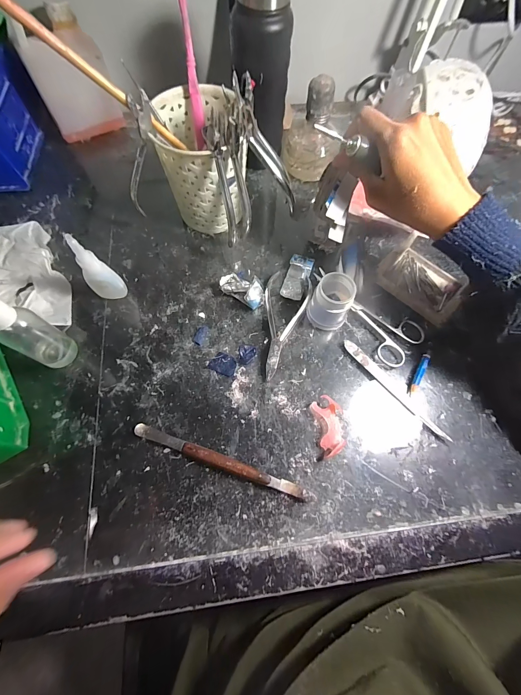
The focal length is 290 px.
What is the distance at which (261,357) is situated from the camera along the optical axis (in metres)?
0.31

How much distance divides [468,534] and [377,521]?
8.1cm

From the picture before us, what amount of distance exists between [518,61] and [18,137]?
772 millimetres

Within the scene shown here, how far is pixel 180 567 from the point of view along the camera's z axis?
0.24m

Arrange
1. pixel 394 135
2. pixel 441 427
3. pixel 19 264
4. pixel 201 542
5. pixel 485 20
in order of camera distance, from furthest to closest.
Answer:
pixel 485 20, pixel 19 264, pixel 441 427, pixel 201 542, pixel 394 135

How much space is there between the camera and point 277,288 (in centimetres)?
34.3

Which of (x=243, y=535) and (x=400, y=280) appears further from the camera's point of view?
(x=400, y=280)

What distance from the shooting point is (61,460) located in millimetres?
269

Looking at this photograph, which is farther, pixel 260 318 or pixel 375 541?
pixel 260 318

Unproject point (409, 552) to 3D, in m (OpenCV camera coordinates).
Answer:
(0.128, 0.176, 0.250)

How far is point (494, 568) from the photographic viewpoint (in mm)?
241

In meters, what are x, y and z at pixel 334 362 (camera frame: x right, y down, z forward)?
(0.079, 0.016, 0.312)

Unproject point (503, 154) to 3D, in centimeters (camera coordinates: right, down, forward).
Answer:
(35.7, -28.2, 42.7)

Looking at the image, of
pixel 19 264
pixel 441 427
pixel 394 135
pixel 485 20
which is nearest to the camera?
pixel 394 135

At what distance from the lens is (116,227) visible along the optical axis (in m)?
0.37

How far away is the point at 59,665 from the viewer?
31.12 inches

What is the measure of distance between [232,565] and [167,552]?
0.06m

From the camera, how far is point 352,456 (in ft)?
0.91

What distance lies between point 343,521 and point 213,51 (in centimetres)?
61.2

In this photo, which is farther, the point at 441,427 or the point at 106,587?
the point at 441,427

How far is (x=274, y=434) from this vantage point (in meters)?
0.28

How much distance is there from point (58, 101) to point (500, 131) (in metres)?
0.63

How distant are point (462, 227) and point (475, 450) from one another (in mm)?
206
